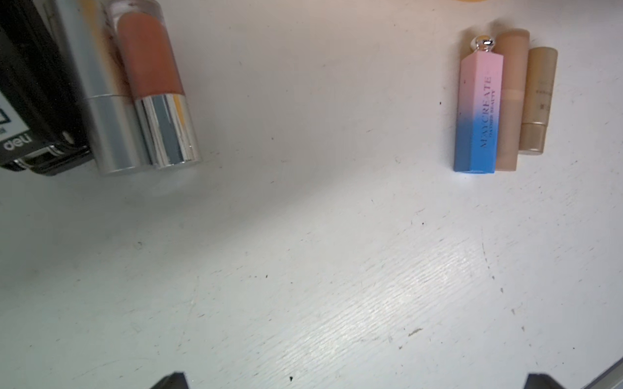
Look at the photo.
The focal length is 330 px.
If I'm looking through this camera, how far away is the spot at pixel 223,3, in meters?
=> 0.193 meters
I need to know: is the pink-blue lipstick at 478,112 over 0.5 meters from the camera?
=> No
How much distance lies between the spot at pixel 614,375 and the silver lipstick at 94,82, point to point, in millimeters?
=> 395 millimeters
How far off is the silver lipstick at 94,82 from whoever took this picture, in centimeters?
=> 17.1 centimeters
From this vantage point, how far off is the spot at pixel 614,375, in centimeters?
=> 23.0 centimeters
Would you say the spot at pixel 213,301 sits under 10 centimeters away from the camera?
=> No
